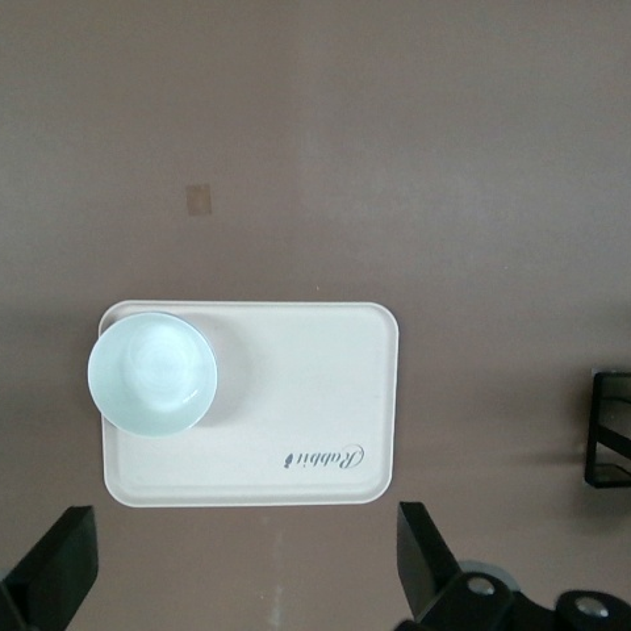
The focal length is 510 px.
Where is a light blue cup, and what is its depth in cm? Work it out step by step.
Pixel: (153, 375)
Opposite edges: (88, 382), (216, 366)
Apparent span = √((216 − 88)² + (382 − 366)²) = 129 px
Physical span ≈ 11.9 cm
Depth = focal length × physical span ÷ apparent span = 510 × 11.9 ÷ 129 = 47.0 cm
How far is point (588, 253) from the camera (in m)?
0.539
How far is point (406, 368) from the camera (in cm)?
54.6
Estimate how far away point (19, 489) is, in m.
0.539
